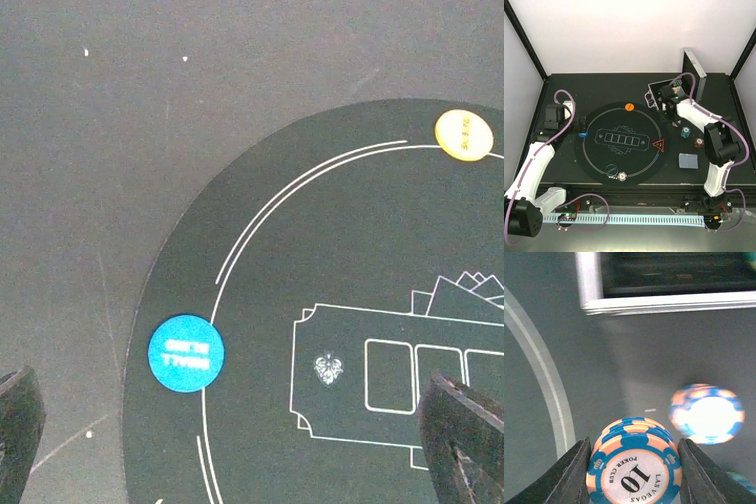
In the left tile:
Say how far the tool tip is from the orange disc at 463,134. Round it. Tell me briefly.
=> Estimated at 0.35 meters.
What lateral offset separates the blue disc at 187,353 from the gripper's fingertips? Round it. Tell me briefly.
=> Close to 0.03 meters left.
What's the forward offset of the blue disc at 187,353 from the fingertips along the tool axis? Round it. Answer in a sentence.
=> I'd say 0.14 meters.
